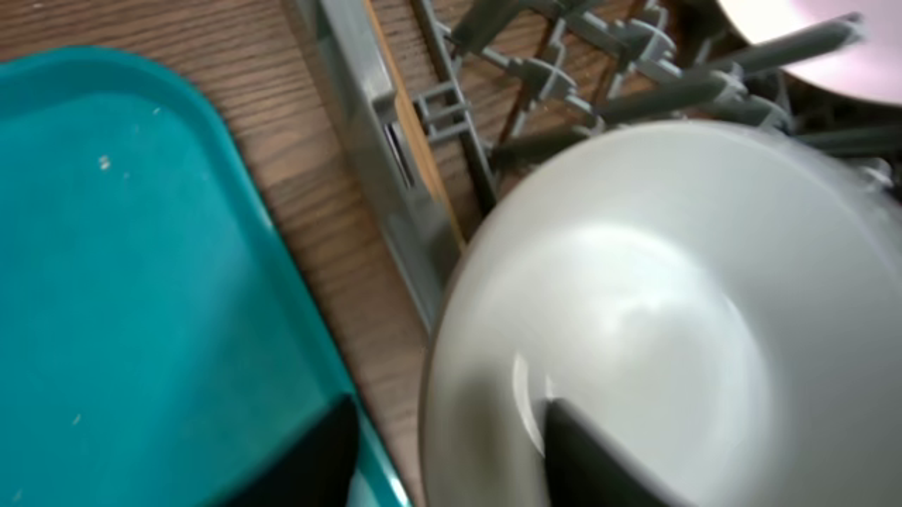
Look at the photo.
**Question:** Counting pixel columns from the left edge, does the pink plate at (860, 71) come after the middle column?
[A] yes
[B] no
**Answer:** [A]

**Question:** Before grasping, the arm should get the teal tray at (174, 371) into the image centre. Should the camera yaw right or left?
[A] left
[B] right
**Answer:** [A]

